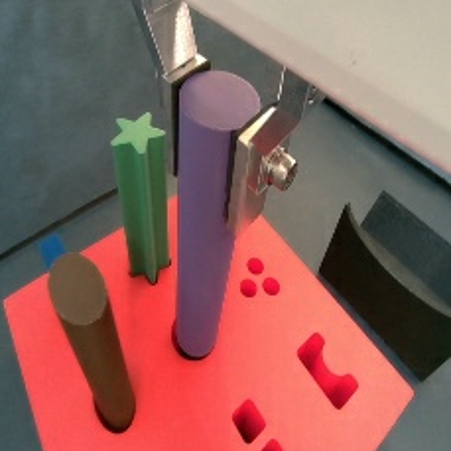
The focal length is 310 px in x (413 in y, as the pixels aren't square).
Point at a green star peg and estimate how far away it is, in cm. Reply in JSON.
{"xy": [140, 192], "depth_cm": 21.0}
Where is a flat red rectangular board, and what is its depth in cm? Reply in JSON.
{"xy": [351, 444], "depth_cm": 20.4}
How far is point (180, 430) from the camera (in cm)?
20.7
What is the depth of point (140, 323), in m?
0.24
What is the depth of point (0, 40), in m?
0.32
